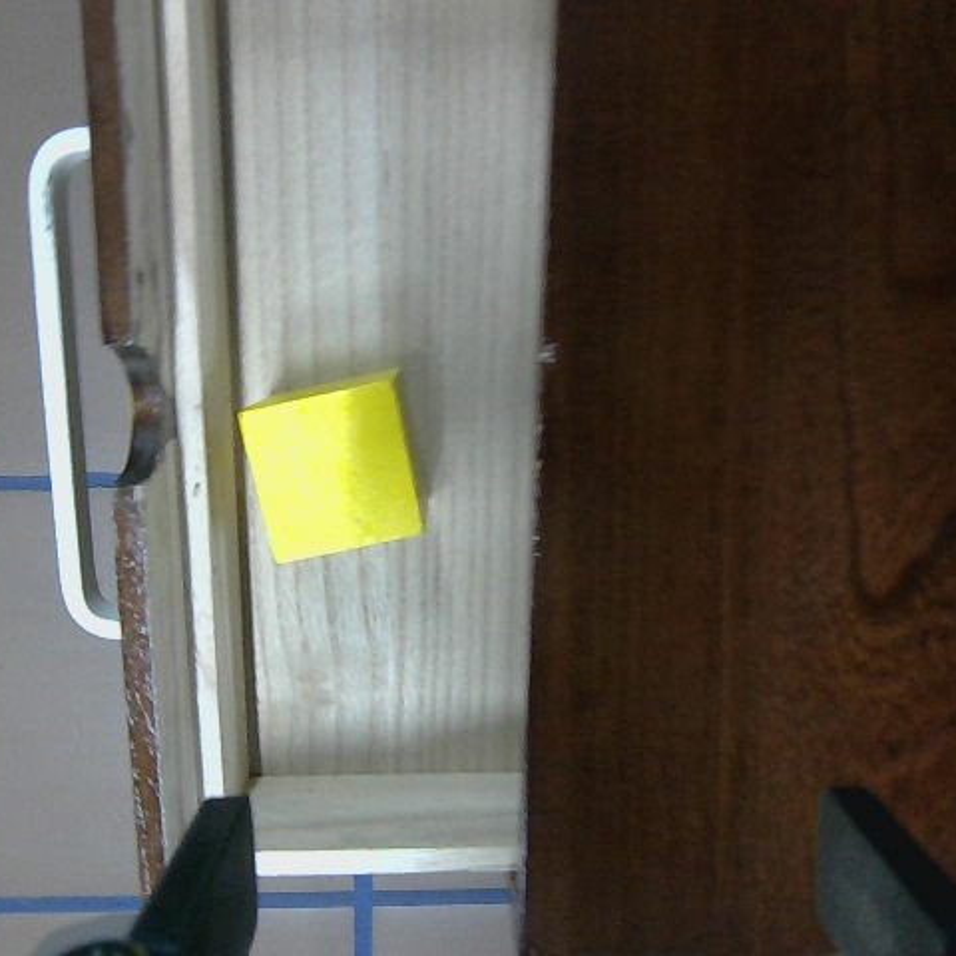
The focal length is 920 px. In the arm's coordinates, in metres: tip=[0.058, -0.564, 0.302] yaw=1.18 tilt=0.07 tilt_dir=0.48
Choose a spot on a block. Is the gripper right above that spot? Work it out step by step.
Block: at (329, 459)
Going straight down, the gripper lands at: (468, 557)
Offset right in the picture ~ -0.046 m
Offset up in the picture ~ 0.045 m
Picture right, in the arm's axes = (cos(yaw), sin(yaw)) = (cos(1.18), sin(1.18)) = (0.381, 0.925)
Picture up, in the arm's axes = (-sin(yaw), cos(yaw)) = (-0.925, 0.381)
Move = offset right * picture right + offset up * picture up = -0.046 * (0.381, 0.925) + 0.045 * (-0.925, 0.381) = (-0.059, -0.025) m
Goal = tip + move = (0.058, -0.564) + (-0.059, -0.025) = (-0.001, -0.589) m
Length of the move = sqrt((-0.059)**2 + (-0.025)**2) = 0.064 m
Lined up (within 0.02 m)? 0.064 >= 0.02, so no
